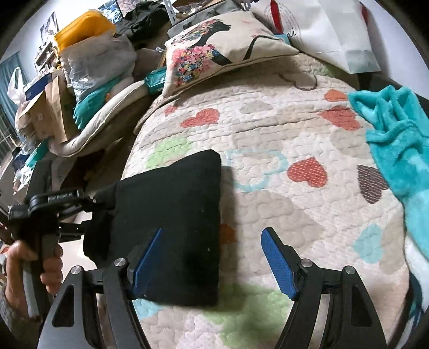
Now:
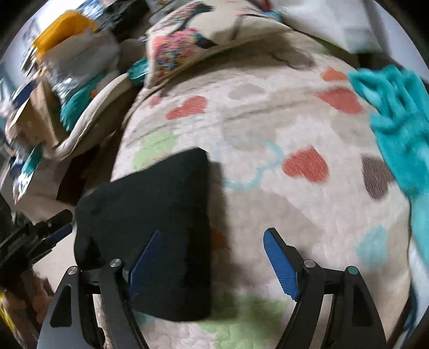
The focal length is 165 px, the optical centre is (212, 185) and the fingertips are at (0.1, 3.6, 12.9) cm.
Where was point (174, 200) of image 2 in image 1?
[187, 198]
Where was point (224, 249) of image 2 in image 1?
[234, 242]
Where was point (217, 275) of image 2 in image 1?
[226, 266]
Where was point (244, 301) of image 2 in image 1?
[252, 291]
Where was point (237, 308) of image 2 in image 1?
[245, 298]
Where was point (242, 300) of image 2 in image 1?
[250, 290]
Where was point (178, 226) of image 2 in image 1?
[188, 222]
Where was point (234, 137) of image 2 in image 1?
[245, 146]
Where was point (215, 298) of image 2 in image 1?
[223, 288]
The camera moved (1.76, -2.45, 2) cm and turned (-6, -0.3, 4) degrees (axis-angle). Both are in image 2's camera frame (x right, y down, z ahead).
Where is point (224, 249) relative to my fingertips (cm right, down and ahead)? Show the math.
Same point in image 1: (234, 242)
Lens distortion: small
Corrected for the turn = (234, 242) rotated by (6, 0.3, -4) degrees = (237, 222)
Parallax in y = 222 − 249 = -27 px
Pixels from centre = 222 − 185 = 37 px
Depth = (focal length × move down − pixels from centre × move ahead) ÷ parallax = (165 × (-2.45) − 37 × 2) ÷ (-27) = (-404.25 − 74) ÷ (-27) = -478.25 ÷ (-27) = 17.7 cm
Right of the camera ≈ 1.4 cm
Down from the camera ≈ 7.3 cm
Offset = (right, down, depth) − fingertips = (1.4, 7.3, 17.7) − (0.1, 3.6, 12.9) = (1.3, 3.7, 4.8) cm
If I closed now, would that point be between the fingertips? no
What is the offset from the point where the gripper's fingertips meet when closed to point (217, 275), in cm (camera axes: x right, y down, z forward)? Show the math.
Same point in image 1: (226, 266)
Lens distortion: large, but it mostly cancels out here
Corrected for the turn = (226, 266) rotated by (6, 0.3, -4) degrees = (231, 244)
Parallax in y = 244 − 275 = -31 px
Pixels from centre = 244 − 185 = 59 px
Depth = (focal length × move down − pixels from centre × move ahead) ÷ parallax = (165 × (-2.45) − 59 × 2) ÷ (-31) = (-404.25 − 118) ÷ (-31) = -522.25 ÷ (-31) = 16.8 cm
Right of the camera ≈ 0.6 cm
Down from the camera ≈ 10.3 cm
Offset = (right, down, depth) − fingertips = (0.6, 10.3, 16.8) − (0.1, 3.6, 12.9) = (0.5, 6.7, 3.9) cm
If I closed now, would that point be between the fingertips? no
